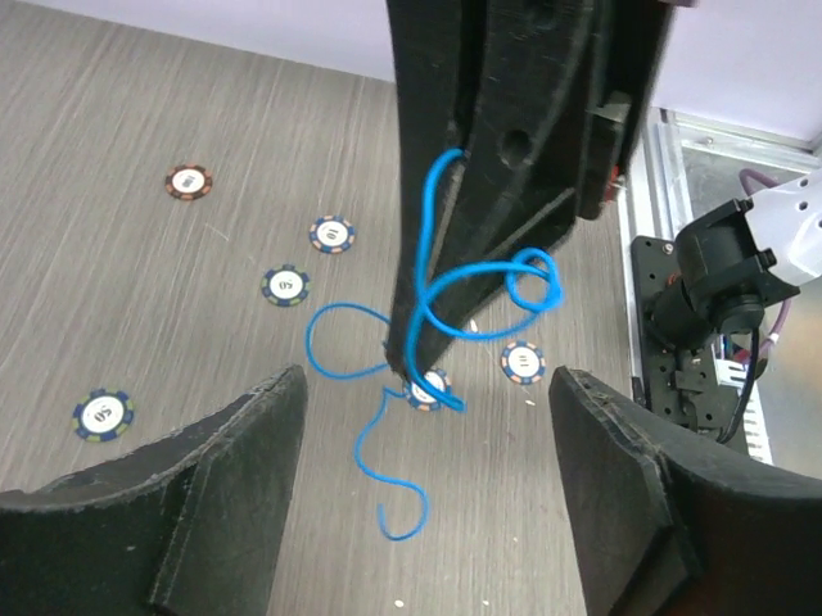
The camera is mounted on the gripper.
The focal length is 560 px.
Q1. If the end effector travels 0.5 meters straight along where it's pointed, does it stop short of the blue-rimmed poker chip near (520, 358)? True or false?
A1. False.

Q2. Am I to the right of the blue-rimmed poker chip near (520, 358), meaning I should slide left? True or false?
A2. False.

